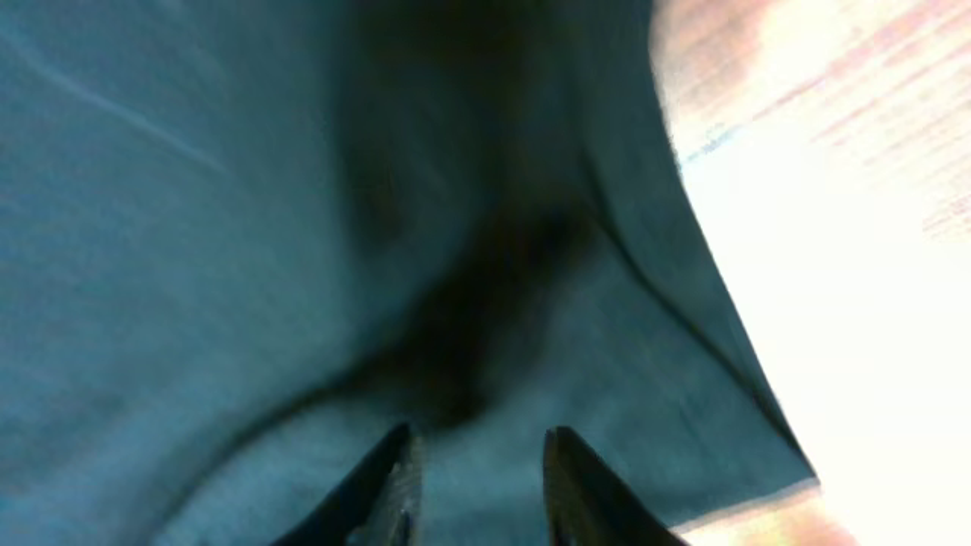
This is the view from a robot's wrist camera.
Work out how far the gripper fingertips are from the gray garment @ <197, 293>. Approx. 8.7 centimetres
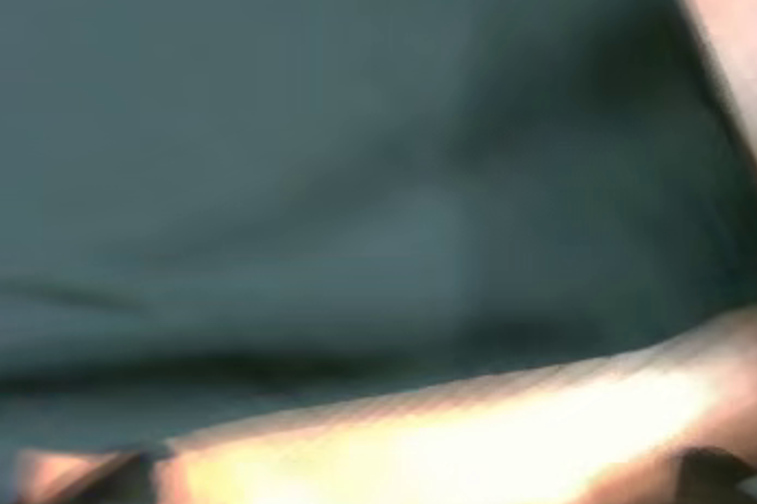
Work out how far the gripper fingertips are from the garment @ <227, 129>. Approx. 15.6 centimetres
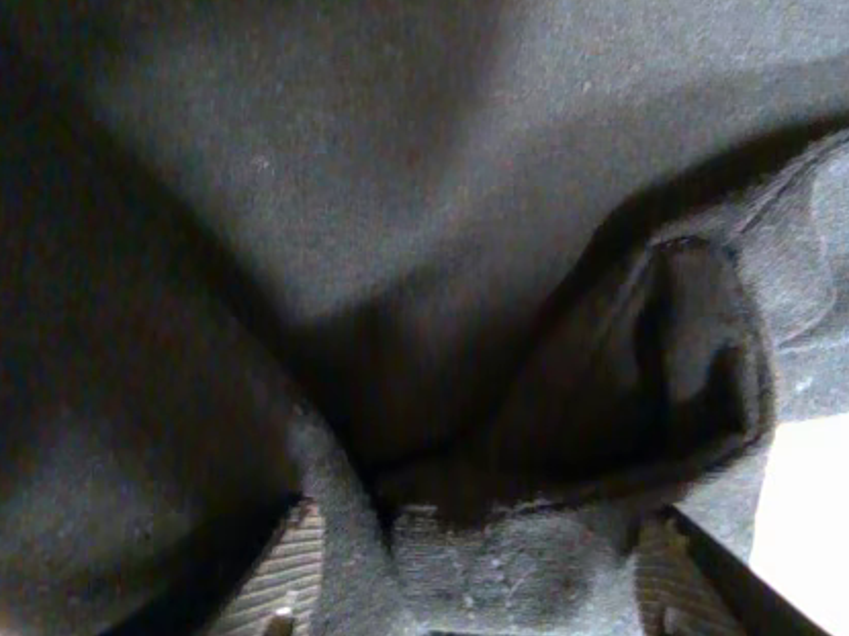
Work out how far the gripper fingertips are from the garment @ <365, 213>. Approx. 5.0 centimetres
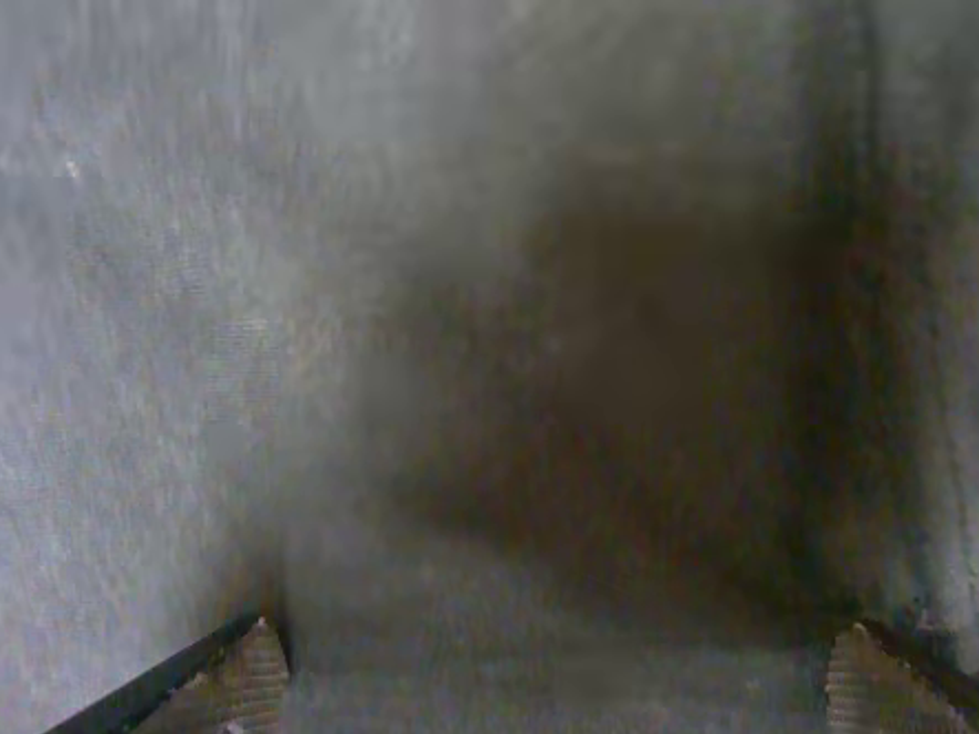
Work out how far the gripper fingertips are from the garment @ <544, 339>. Approx. 4.2 centimetres
